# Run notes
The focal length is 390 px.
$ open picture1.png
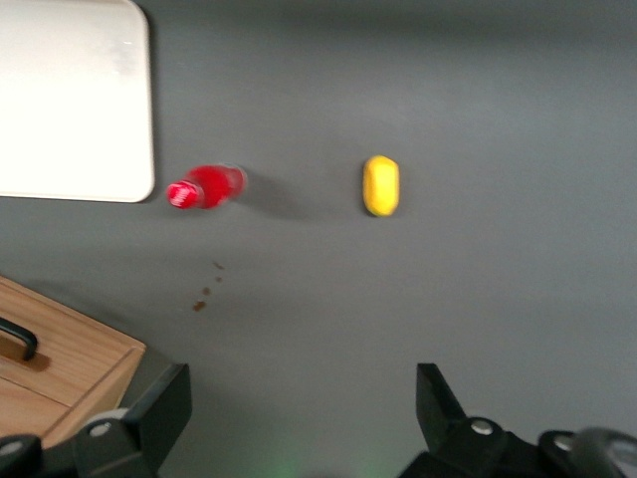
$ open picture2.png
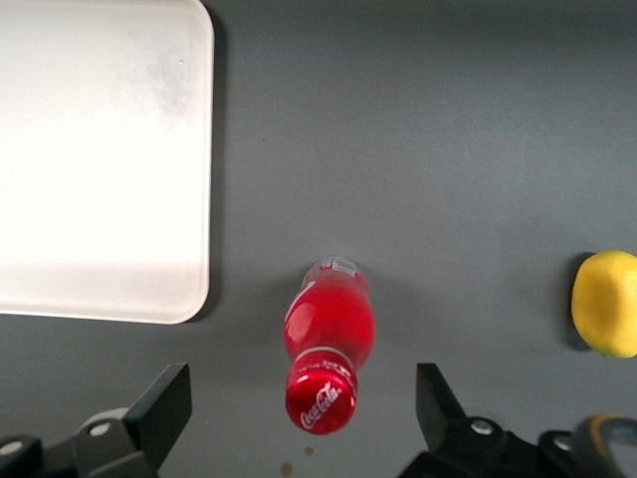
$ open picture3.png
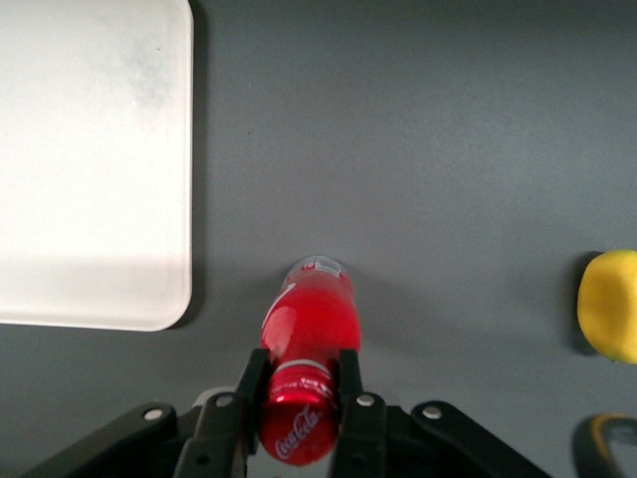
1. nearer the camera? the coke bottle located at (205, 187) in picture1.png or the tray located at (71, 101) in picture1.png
The coke bottle
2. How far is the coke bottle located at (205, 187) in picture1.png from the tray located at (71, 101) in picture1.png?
285 millimetres
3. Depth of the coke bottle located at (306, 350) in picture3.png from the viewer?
149 millimetres
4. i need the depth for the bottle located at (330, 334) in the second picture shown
177 millimetres
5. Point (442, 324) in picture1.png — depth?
609 millimetres
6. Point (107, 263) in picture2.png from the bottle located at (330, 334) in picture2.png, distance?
243 millimetres
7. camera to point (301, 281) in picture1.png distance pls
590 millimetres
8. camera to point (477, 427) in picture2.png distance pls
93 millimetres
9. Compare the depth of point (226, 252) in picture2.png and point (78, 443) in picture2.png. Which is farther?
Point (226, 252) in picture2.png
